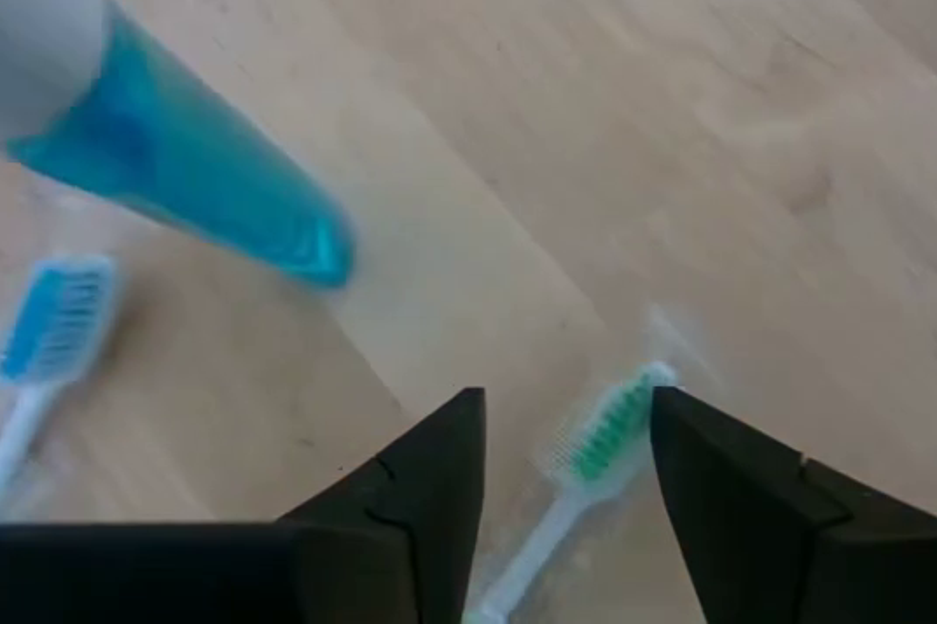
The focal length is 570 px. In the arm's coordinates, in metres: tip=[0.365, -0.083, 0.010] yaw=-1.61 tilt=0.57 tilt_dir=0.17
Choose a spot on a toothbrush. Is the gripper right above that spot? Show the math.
Toothbrush: at (65, 317)
Spot straight below the gripper: (569, 410)
Gap right in the image ≈ -0.108 m
Gap up in the image ≈ 0.019 m
Image right, in the arm's axes = (cos(yaw), sin(yaw)) = (cos(-1.61), sin(-1.61)) = (-0.039, -0.999)
Image up, in the arm's axes = (-sin(yaw), cos(yaw)) = (0.999, -0.039)
Move = gap right × image right + gap up × image up = -0.108 × (-0.039, -0.999) + 0.019 × (0.999, -0.039) = (0.023, 0.107) m
New position = tip + move = (0.365, -0.083) + (0.023, 0.107) = (0.388, 0.024) m
Length of the move = √(0.023² + 0.107²) = 0.109 m
Lined up (within 0.02 m)? 0.109 ≥ 0.02, so no
